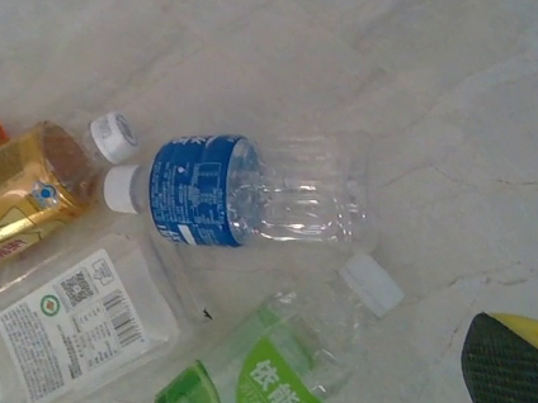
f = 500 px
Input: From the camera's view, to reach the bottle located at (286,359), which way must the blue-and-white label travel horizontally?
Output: right
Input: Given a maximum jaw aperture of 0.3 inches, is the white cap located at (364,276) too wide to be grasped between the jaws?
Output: Yes.
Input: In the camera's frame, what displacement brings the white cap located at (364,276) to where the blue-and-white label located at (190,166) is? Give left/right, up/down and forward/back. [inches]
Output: left 3.5, up 2.2, forward 0.6
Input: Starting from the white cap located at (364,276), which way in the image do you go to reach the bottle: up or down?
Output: down
